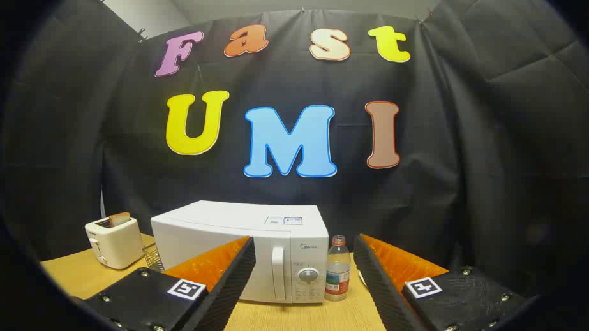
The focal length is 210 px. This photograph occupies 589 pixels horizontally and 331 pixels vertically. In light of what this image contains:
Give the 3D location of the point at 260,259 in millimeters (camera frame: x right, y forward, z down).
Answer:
(-69, 362, 209)

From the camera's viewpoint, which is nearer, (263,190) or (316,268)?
(316,268)

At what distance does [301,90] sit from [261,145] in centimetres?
29.0

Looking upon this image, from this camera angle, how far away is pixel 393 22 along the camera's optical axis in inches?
28.97

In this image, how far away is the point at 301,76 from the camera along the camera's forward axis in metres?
0.772

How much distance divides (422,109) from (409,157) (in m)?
0.232

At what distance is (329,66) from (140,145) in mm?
952

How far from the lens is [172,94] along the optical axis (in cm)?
81.5

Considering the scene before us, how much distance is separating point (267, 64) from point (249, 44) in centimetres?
17.8

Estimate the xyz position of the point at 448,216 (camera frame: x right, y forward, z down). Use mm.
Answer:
(579, 613, 233)

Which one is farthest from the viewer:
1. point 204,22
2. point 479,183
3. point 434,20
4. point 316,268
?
point 204,22

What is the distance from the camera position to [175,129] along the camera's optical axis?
79.8cm

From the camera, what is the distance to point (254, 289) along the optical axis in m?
0.370

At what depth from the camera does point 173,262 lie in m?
0.373

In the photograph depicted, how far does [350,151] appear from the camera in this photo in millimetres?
741

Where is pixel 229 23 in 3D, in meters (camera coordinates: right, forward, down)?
(-0.371, 0.835, -0.871)

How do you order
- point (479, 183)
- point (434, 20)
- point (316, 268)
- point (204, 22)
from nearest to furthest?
point (316, 268) → point (479, 183) → point (434, 20) → point (204, 22)

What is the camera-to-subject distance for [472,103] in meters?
0.541

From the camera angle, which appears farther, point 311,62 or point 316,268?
point 311,62

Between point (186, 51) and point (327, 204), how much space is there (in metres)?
1.093

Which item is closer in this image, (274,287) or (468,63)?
(274,287)

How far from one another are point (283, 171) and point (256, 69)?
50.5cm

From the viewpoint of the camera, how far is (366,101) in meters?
0.739
